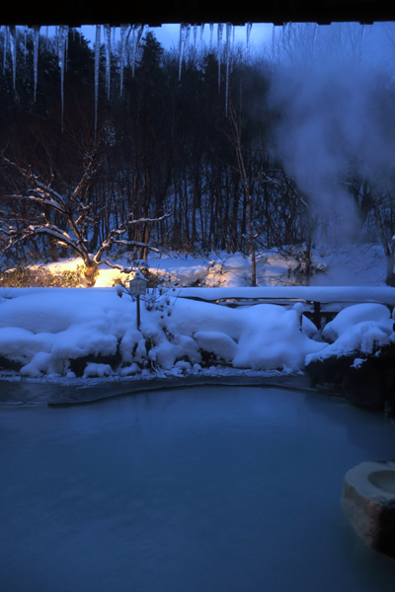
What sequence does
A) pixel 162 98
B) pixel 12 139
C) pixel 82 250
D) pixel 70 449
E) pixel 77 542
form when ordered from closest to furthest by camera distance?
1. pixel 77 542
2. pixel 70 449
3. pixel 82 250
4. pixel 12 139
5. pixel 162 98

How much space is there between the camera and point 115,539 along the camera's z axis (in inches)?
128

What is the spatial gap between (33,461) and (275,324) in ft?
16.3

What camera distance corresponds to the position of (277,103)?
672 inches

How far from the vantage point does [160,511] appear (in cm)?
360

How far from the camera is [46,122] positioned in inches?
639

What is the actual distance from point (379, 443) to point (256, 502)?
6.55 ft

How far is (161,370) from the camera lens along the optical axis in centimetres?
749

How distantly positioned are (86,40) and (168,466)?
20.4 metres

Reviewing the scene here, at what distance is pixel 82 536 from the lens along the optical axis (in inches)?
129

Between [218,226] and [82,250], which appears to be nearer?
[82,250]

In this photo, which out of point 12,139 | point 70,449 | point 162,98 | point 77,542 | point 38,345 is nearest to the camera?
point 77,542

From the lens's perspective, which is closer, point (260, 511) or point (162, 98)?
point (260, 511)

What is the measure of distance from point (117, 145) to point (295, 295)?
32.1 feet

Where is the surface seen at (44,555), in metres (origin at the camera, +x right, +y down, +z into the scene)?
(-1.11, 1.89, 3.06)

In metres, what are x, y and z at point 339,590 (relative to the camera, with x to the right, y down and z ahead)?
(0.90, 1.88, 2.67)

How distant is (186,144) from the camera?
66.8ft

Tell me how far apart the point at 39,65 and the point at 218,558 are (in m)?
21.6

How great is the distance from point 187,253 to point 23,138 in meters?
7.66

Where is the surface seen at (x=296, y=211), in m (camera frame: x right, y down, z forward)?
(4.23, -3.60, 17.83)

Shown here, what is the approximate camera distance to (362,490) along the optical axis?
9.39 feet

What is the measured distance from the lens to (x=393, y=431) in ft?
17.0

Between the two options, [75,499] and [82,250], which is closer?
[75,499]
